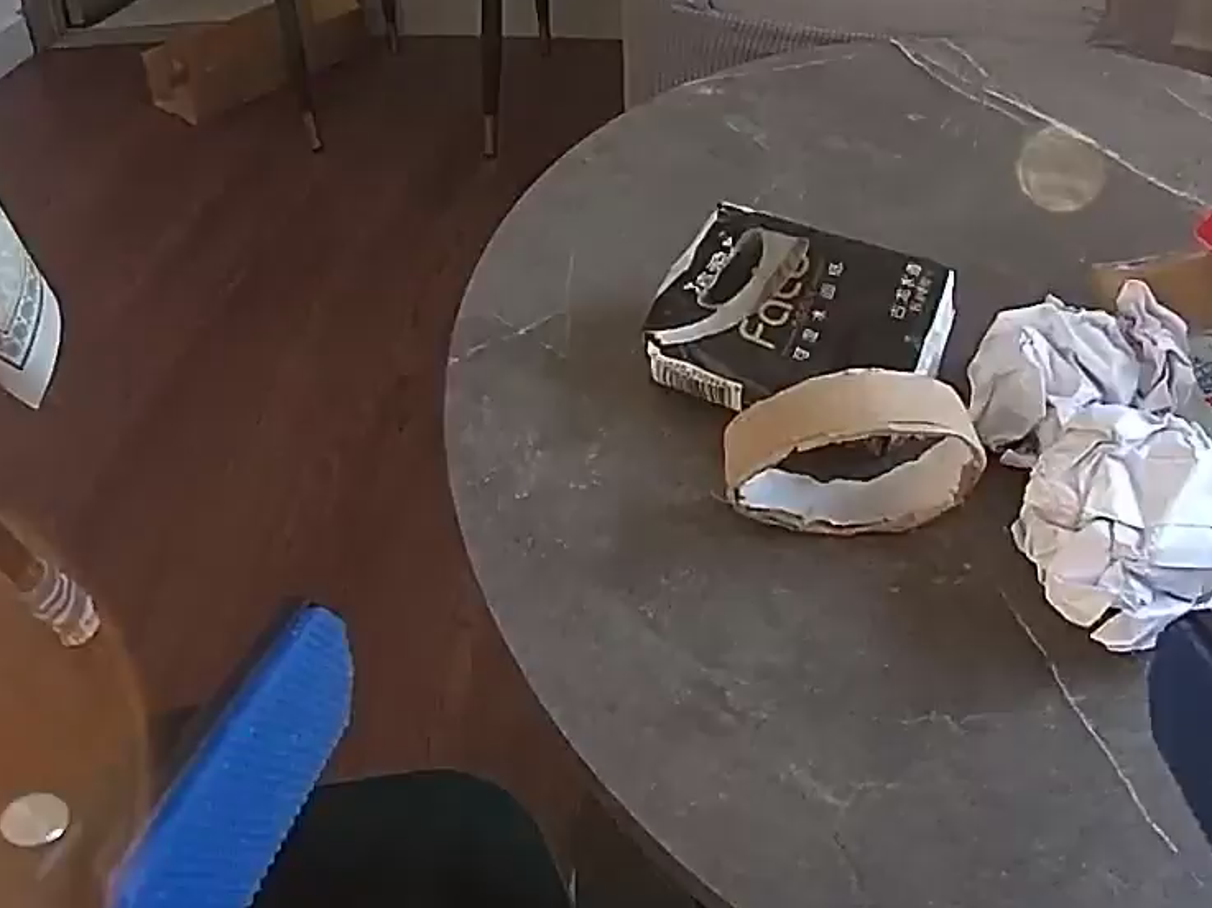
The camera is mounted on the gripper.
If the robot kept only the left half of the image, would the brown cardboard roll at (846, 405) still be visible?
no

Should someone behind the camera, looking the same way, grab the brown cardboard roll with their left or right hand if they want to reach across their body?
left

